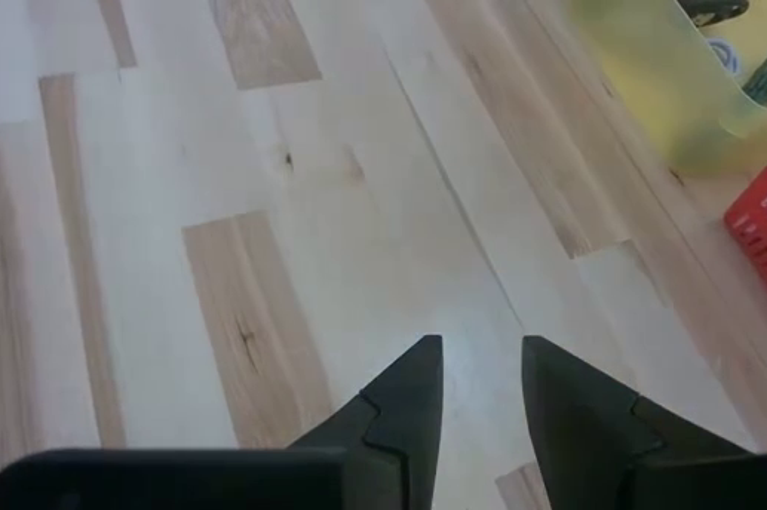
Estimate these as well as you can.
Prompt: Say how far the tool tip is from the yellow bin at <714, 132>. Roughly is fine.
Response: ~23 centimeters

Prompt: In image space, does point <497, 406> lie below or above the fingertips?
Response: below

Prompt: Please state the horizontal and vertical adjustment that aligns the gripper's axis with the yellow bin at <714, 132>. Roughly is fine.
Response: right by 14 centimeters, up by 3 centimeters

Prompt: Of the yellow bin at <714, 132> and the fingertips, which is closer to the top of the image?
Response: the yellow bin at <714, 132>

